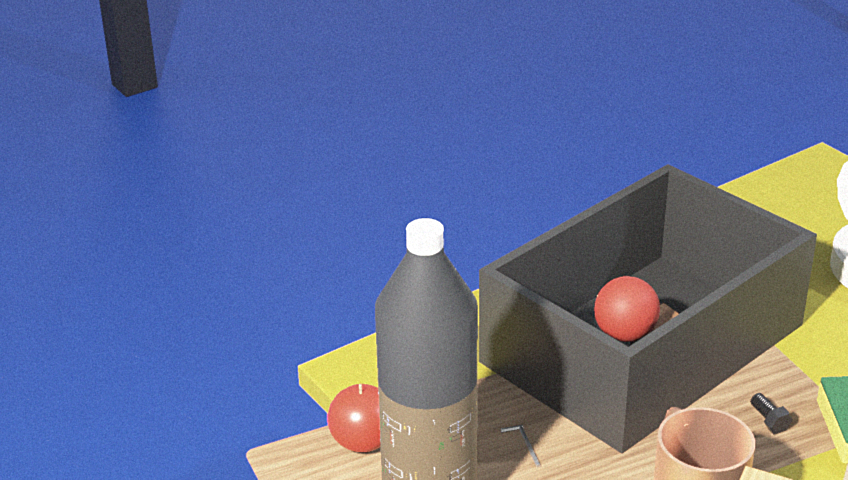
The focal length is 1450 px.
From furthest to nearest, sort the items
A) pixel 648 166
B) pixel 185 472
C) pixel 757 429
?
pixel 648 166, pixel 185 472, pixel 757 429

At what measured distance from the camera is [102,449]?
2473mm

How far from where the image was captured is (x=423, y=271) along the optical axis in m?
1.195

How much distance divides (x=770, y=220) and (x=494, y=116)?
1906 mm

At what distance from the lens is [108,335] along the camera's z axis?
273.8 cm

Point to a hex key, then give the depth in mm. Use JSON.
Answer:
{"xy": [525, 439], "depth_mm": 1435}

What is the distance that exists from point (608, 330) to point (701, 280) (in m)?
0.223

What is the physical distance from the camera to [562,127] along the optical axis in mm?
3374

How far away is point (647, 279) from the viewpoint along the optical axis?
1659 mm

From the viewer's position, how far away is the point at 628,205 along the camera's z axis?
5.255 feet

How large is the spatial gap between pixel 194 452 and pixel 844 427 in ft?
4.391

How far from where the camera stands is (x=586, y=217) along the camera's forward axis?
155.5cm

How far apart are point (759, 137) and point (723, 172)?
0.187 meters

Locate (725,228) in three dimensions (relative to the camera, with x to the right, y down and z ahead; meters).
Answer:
(0.333, -0.013, 1.601)

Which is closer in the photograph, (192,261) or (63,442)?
(63,442)

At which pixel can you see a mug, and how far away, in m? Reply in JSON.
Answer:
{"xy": [702, 445], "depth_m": 1.338}

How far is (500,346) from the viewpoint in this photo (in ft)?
4.929

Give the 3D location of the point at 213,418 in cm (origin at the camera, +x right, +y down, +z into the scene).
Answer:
(-36.8, 31.2, 253.5)

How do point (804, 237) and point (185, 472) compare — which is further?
point (185, 472)
